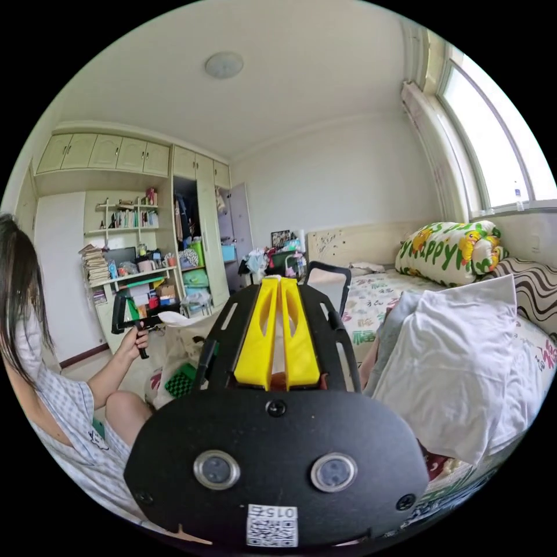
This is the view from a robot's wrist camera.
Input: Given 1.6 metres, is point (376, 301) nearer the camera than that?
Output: Yes.
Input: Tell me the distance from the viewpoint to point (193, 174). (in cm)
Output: 204.4 centimetres.
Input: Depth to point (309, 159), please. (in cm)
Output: 214.3 centimetres.
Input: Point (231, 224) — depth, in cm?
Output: Its depth is about 296.0 centimetres.
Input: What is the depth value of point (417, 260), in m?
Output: 1.141 metres.
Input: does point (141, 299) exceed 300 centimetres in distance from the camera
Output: No.
